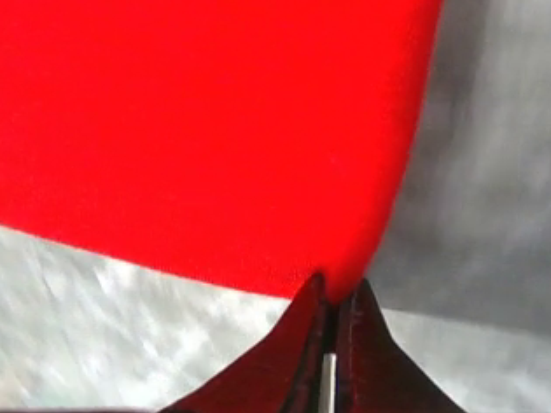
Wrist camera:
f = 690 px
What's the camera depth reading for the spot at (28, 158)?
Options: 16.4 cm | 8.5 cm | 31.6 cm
16.4 cm
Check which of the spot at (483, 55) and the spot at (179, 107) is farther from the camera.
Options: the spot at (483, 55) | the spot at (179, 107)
the spot at (179, 107)
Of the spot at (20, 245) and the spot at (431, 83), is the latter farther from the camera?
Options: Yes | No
No
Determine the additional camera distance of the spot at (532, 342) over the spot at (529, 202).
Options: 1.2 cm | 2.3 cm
2.3 cm
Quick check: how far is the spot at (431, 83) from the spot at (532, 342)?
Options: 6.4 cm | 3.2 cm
6.4 cm
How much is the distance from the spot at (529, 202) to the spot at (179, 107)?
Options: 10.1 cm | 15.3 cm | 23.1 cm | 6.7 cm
6.7 cm
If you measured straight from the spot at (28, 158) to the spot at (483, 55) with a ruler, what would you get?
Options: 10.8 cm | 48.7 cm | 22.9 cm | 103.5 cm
10.8 cm
